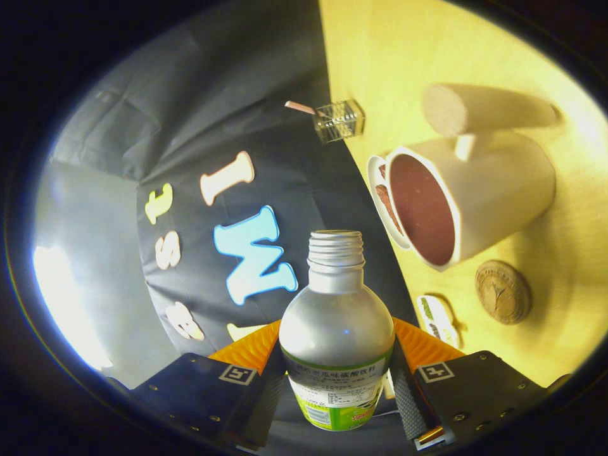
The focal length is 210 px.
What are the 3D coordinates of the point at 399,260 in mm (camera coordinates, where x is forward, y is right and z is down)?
(535, 267, 105)

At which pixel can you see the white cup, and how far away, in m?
[484, 196], 0.067 m

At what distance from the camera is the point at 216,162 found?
0.875 meters

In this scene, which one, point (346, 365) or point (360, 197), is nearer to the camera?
point (346, 365)

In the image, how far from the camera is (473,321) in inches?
8.55

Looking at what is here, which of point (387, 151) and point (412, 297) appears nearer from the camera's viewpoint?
point (387, 151)

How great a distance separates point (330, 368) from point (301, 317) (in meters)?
0.035

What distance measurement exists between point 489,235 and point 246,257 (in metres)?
0.744

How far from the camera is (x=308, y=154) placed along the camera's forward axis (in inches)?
29.50

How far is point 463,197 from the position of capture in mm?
69

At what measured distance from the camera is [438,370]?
0.171ft

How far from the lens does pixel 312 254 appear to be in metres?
0.102

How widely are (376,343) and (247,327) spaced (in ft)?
2.528

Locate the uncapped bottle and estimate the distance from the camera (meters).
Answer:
(335, 329), 0.085 meters

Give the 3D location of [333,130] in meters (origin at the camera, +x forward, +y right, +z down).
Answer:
(0.473, 0.065, -0.285)

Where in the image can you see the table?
[585,304]

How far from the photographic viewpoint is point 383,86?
26.0cm

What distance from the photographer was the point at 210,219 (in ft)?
2.705

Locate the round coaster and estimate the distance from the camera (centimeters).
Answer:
(501, 292), 14.6 centimeters

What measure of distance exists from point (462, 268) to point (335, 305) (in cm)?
26.2

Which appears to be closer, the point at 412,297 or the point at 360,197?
the point at 412,297
